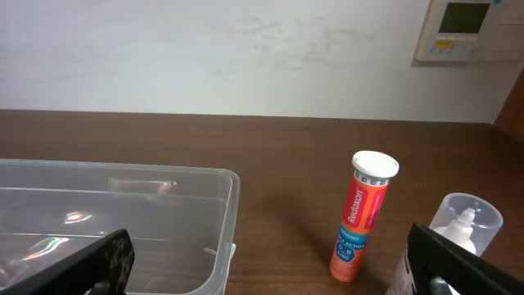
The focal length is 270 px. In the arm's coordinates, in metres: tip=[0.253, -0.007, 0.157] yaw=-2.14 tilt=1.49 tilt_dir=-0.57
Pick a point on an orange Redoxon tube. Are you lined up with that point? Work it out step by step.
Orange Redoxon tube: pixel (375, 165)
Where the gripper would land if it went straight down: below the picture
Gap right in the picture ≈ 0.089 m
Gap up in the picture ≈ 0.104 m
Picture right, in the arm's axes = (cos(yaw), sin(yaw)) = (cos(-2.14), sin(-2.14)) = (-0.539, -0.842)
Picture up, in the arm's axes = (-sin(yaw), cos(yaw)) = (0.842, -0.539)
Move = gap right × picture right + gap up × picture up = 0.089 × (-0.539, -0.842) + 0.104 × (0.842, -0.539) = (0.040, -0.131) m
Goal = tip + move = (0.253, -0.007) + (0.040, -0.131) = (0.293, -0.138) m
Distance to move = √(0.040² + (-0.131)²) = 0.137 m
Lined up (within 0.02 m)? 0.137 ≥ 0.02, so no
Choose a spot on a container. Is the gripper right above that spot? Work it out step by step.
Container: pixel (70, 201)
Where the gripper would land if it went straight down: below the picture
Gap right in the picture ≈ -0.194 m
Gap up in the picture ≈ 0.142 m
Picture right, in the arm's axes = (cos(yaw), sin(yaw)) = (cos(-2.14), sin(-2.14)) = (-0.539, -0.842)
Picture up, in the arm's axes = (-sin(yaw), cos(yaw)) = (0.842, -0.539)
Move = gap right × picture right + gap up × picture up = -0.194 × (-0.539, -0.842) + 0.142 × (0.842, -0.539) = (0.224, 0.087) m
Goal = tip + move = (0.253, -0.007) + (0.224, 0.087) = (0.477, 0.080) m
Distance to move = √(0.224² + 0.087²) = 0.240 m
Lined up (within 0.02 m)? 0.240 ≥ 0.02, so no
